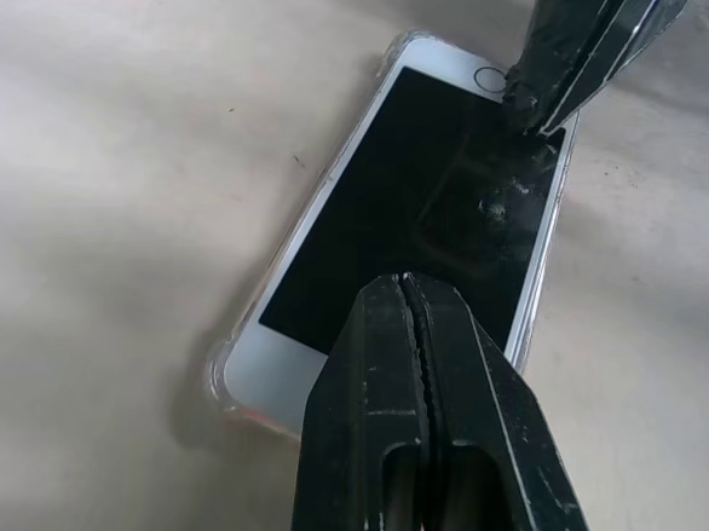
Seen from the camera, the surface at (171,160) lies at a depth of 123 mm.
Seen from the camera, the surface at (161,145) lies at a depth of 125 mm.
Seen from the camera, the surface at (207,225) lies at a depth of 115 mm.
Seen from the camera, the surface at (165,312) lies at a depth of 103 mm.
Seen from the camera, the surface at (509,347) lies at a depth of 109 mm.
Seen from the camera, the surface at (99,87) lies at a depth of 130 mm.
